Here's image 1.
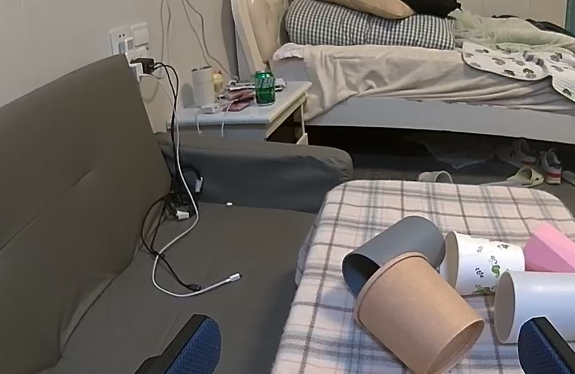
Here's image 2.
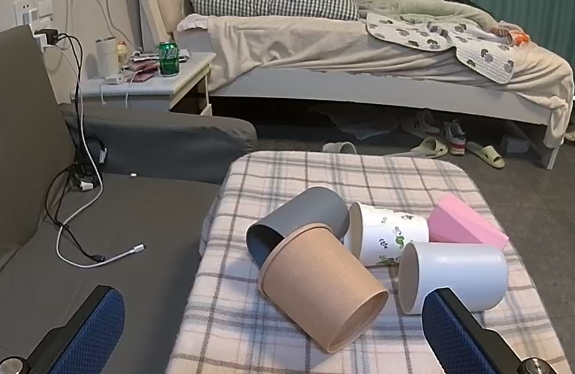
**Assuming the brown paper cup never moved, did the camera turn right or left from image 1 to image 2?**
right

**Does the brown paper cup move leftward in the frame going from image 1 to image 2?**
yes

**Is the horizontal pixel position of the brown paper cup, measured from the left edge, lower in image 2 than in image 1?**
yes

